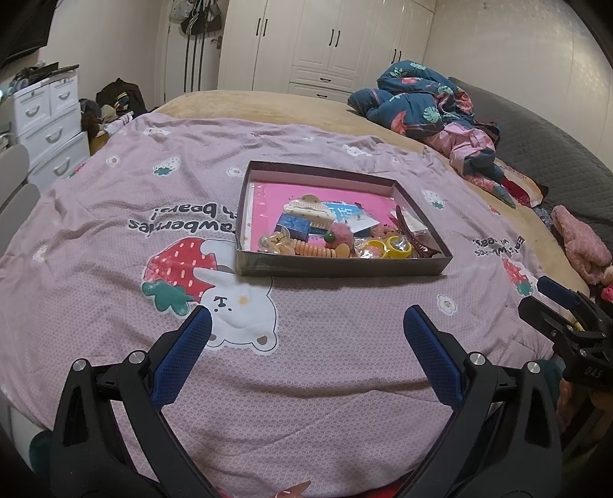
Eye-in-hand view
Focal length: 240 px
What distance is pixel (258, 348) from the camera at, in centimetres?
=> about 19.7 centimetres
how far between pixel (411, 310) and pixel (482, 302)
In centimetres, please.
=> about 29.6 centimetres
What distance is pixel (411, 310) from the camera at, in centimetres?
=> about 10.3 centimetres
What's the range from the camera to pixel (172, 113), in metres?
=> about 0.752 metres
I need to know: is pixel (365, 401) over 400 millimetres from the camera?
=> no
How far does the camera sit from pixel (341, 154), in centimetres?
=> about 57.2 centimetres
